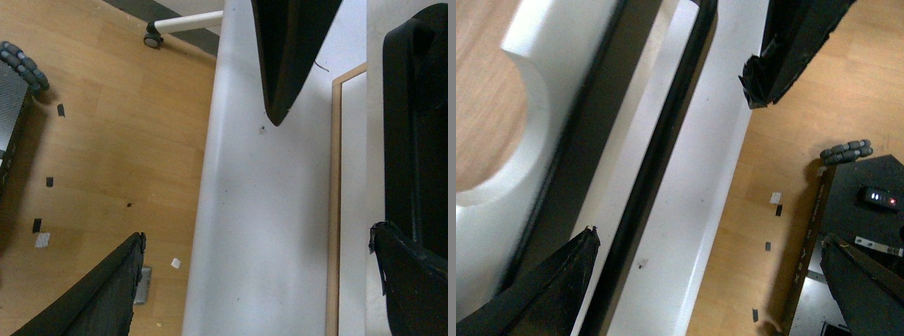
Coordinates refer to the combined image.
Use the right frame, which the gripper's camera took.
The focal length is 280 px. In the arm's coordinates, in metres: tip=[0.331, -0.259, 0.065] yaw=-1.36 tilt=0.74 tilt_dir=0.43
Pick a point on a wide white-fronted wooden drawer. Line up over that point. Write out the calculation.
Wide white-fronted wooden drawer: pixel (694, 196)
Spot straight below the gripper: (720, 228)
Gap right in the picture ≈ -0.023 m
Gap up in the picture ≈ 0.028 m
Picture right, in the arm's axes = (cos(yaw), sin(yaw)) = (cos(-1.36), sin(-1.36)) = (0.209, -0.978)
Picture up, in the arm's axes = (-sin(yaw), cos(yaw)) = (0.978, 0.209)
Move = gap right × picture right + gap up × picture up = -0.023 × (0.209, -0.978) + 0.028 × (0.978, 0.209) = (0.023, 0.028) m
Goal = tip + move = (0.331, -0.259) + (0.023, 0.028) = (0.354, -0.231) m
Distance to move = √(0.023² + 0.028²) = 0.036 m
Already lined up (within 0.02 m)? 0.036 ≥ 0.02, so no
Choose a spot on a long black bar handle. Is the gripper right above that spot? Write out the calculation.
Long black bar handle: pixel (676, 91)
Spot straight below the gripper: (720, 228)
Gap right in the picture ≈ -0.011 m
Gap up in the picture ≈ 0.053 m
Picture right, in the arm's axes = (cos(yaw), sin(yaw)) = (cos(-1.36), sin(-1.36)) = (0.209, -0.978)
Picture up, in the arm's axes = (-sin(yaw), cos(yaw)) = (0.978, 0.209)
Move = gap right × picture right + gap up × picture up = -0.011 × (0.209, -0.978) + 0.053 × (0.978, 0.209) = (0.050, 0.022) m
Goal = tip + move = (0.331, -0.259) + (0.050, 0.022) = (0.381, -0.237) m
Distance to move = √(0.050² + 0.022²) = 0.055 m
Lined up (within 0.02 m)? 0.055 ≥ 0.02, so no
